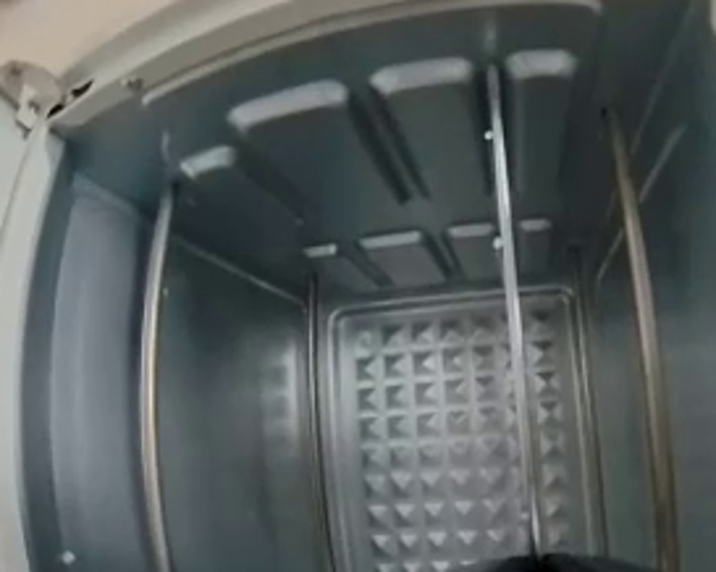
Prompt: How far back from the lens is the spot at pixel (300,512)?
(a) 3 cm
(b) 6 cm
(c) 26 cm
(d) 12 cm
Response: c

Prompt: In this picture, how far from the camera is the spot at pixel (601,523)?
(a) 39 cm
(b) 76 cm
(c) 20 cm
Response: c

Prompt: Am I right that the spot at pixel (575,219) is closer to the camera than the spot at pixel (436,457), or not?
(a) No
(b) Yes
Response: b

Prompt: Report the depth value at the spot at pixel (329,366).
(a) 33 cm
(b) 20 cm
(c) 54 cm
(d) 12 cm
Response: a

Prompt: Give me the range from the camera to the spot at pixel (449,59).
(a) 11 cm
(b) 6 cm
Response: a

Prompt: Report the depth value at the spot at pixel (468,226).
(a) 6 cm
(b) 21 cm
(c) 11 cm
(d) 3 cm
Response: b

